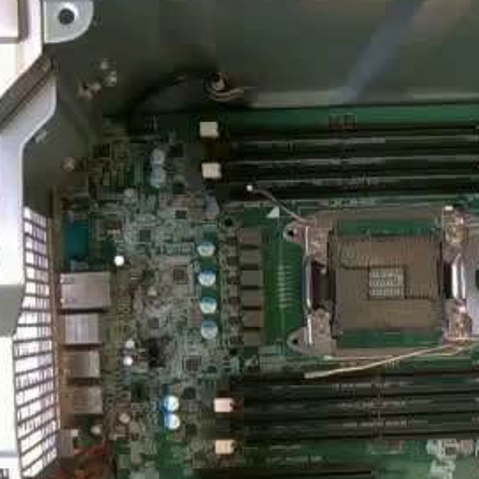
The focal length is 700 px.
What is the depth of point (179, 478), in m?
0.36
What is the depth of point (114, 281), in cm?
35.6
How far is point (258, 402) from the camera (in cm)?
35.3
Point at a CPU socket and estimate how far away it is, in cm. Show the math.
Pixel: (386, 273)
Endpoints: (304, 284), (472, 279)
Apparent size = sqrt((472 - 304)^2 + (284 - 279)^2) = 168 px
Actual size ≈ 8.4 cm
Depth = focal length * actual size / apparent size = 700 * 8.4 / 168 = 35.0 cm
